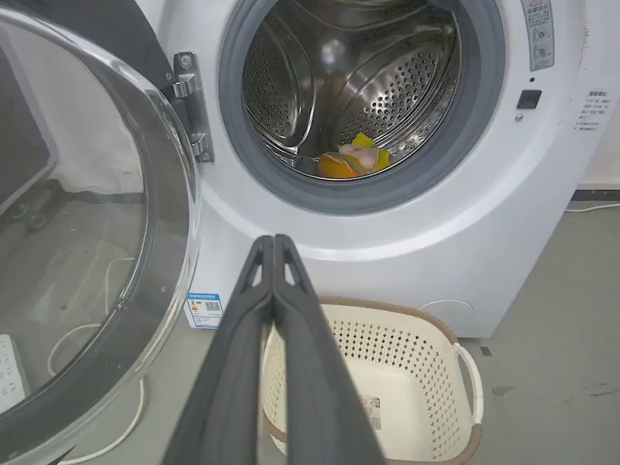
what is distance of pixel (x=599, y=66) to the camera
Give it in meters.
roughly 0.347 m
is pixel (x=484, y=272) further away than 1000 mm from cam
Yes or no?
no
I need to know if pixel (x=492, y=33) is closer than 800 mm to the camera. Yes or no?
yes
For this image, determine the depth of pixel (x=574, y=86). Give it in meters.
roughly 0.362 m
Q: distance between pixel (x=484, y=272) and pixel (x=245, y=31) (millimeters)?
roughly 498 mm
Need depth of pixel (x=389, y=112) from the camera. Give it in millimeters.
roughly 704 mm
